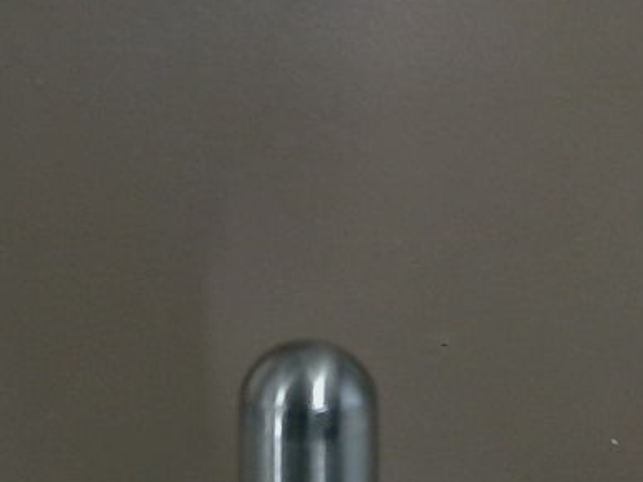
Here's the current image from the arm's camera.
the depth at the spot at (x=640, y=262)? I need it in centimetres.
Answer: Approximately 33.4 cm.
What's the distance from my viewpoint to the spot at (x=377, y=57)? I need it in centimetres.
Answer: Approximately 32.4 cm.
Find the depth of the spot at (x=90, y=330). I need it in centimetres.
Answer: Approximately 31.0 cm.
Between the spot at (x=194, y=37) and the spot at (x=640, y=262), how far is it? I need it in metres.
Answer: Approximately 0.207 m.
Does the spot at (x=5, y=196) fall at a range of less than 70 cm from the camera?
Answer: Yes.
